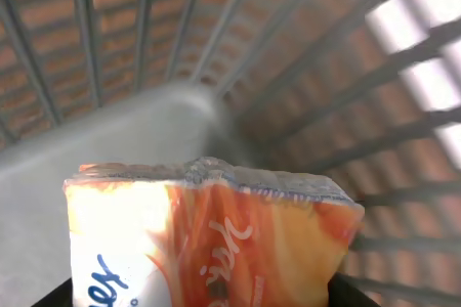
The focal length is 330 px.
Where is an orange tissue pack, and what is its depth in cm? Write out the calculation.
Position in the image: (211, 240)
Edges: (71, 251), (346, 251)
Apparent span = 346 − 71 = 275 px
True span ≈ 6.0 cm
Depth = focal length × true span ÷ apparent span = 330 × 6.0 ÷ 275 = 7.2 cm
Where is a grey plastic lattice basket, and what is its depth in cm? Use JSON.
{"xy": [349, 75], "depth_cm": 19.7}
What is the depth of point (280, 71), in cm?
24.3
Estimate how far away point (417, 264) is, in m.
0.206
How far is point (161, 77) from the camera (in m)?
0.290
